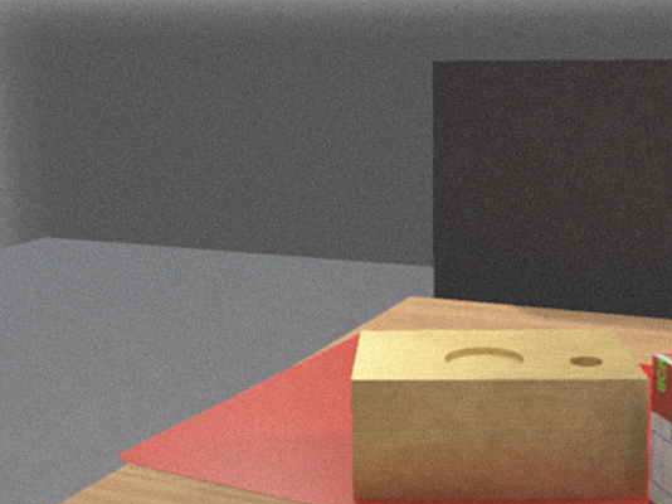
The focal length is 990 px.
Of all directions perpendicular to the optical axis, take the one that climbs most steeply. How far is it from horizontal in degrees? about 79 degrees
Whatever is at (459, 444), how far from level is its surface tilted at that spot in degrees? about 90 degrees
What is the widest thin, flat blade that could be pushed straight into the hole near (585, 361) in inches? about 0.8 in
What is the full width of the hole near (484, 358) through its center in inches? about 2.0 in
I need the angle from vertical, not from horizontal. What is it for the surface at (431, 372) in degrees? about 90 degrees
